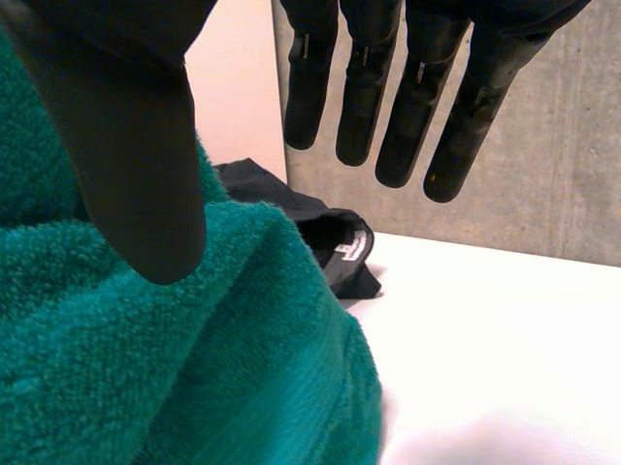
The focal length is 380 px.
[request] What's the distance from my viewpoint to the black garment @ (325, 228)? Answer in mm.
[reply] 500
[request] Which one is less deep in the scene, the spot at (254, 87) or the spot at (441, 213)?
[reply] spot at (441, 213)
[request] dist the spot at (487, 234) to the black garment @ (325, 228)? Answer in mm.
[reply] 288
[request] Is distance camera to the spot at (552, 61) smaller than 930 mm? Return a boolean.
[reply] True
